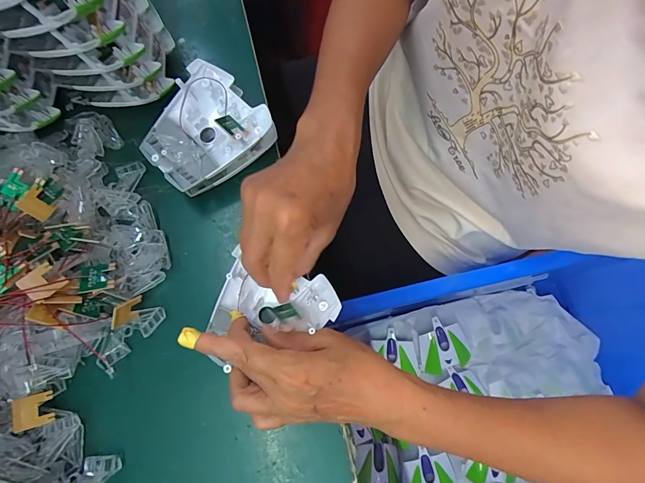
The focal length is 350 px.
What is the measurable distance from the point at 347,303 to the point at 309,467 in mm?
154

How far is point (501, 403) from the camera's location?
0.265 m

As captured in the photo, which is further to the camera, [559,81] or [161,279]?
[161,279]

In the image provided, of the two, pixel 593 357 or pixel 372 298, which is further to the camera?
pixel 593 357

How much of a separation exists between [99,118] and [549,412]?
491 mm

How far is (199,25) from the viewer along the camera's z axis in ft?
1.357

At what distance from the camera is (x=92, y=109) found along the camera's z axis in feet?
1.222

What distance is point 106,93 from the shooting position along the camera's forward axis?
1.168ft

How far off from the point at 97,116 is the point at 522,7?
395mm

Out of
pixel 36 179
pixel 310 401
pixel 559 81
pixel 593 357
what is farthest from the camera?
pixel 593 357

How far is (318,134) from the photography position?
0.263 metres

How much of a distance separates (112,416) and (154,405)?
0.112ft

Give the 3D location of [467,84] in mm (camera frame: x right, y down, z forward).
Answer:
(123, -133, 299)

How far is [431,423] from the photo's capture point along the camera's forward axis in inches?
9.95

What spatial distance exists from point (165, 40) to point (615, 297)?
75.7 centimetres

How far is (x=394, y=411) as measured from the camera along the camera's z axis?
0.253m

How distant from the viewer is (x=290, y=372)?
0.248 meters

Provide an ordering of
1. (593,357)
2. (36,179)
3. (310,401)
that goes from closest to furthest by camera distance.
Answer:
(310,401) → (36,179) → (593,357)

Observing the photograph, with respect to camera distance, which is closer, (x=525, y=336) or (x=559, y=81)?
(x=559, y=81)

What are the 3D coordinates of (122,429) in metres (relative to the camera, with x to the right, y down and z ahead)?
(-0.169, 0.159, 0.299)

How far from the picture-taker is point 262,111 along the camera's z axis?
0.335 meters

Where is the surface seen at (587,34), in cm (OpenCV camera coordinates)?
(14.5, -11.3, 19.3)

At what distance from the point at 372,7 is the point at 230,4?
0.206 meters
